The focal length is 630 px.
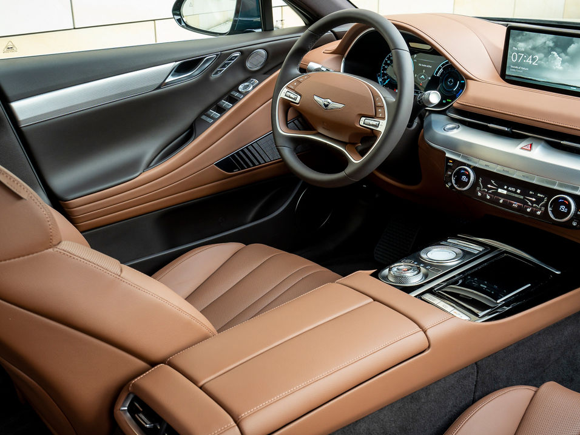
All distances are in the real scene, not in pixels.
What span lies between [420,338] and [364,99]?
691mm

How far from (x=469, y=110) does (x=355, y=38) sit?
47cm

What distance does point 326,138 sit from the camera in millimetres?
1783

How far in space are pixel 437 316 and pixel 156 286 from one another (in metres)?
0.55

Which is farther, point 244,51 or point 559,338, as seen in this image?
point 244,51

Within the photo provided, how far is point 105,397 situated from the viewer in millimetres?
1144

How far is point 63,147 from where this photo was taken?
2.00 metres

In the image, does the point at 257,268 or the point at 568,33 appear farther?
the point at 257,268

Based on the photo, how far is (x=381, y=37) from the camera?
1987 mm

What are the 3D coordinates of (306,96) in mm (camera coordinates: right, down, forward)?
(48, -342, 1783)

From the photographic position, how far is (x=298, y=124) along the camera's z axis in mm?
2171

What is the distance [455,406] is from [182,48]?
57.7 inches

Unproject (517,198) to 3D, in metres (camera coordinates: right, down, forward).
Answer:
(0.58, -0.05, 1.59)

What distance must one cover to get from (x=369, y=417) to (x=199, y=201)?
4.04ft

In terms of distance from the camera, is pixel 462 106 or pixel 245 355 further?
pixel 462 106

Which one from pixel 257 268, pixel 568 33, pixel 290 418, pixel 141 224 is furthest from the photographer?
pixel 141 224

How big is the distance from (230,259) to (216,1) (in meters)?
1.04

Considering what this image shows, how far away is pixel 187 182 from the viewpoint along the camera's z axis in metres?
2.16

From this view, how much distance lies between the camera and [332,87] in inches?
67.6

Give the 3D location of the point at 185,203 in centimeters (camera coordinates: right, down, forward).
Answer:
(-36, -5, 219)

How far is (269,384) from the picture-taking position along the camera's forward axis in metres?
1.05

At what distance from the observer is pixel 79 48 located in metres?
4.80

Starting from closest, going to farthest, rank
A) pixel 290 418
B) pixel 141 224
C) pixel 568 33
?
1. pixel 290 418
2. pixel 568 33
3. pixel 141 224
